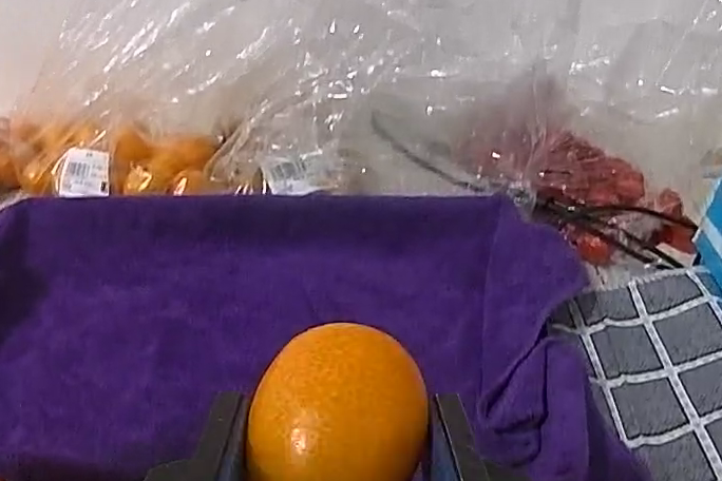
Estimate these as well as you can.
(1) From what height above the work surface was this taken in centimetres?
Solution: 24.7
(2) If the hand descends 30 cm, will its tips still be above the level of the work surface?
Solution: no
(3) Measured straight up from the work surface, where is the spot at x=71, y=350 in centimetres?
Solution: 0.0
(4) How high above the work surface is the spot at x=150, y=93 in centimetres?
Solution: 6.7
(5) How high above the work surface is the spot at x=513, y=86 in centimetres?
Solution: 10.0
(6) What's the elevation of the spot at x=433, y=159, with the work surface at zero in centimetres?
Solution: 4.5
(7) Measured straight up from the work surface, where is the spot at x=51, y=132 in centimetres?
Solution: 4.1
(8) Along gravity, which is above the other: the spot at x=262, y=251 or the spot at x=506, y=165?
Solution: spot at x=506, y=165
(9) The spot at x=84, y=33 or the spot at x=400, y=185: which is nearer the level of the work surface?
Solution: spot at x=400, y=185
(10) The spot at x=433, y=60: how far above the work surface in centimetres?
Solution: 11.0
